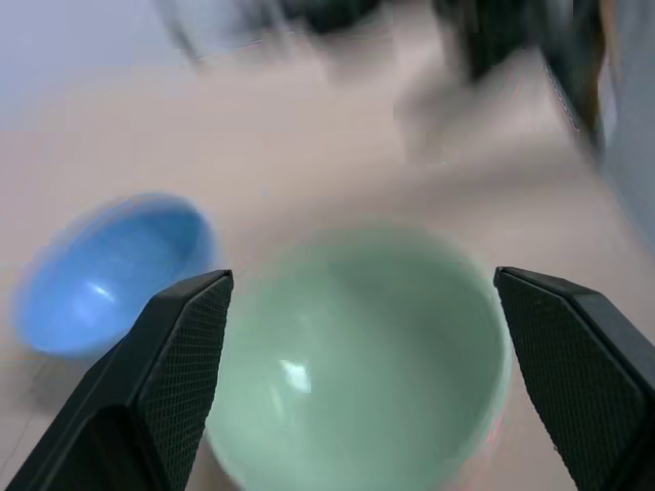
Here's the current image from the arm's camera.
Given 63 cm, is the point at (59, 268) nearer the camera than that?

Yep.

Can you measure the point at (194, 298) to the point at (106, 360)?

2.0 cm.

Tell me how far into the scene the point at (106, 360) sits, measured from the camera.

6.2 cm.

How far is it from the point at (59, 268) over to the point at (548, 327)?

32.5 cm.

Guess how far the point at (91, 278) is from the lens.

30.8 cm.

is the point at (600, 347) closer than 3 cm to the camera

Nope.

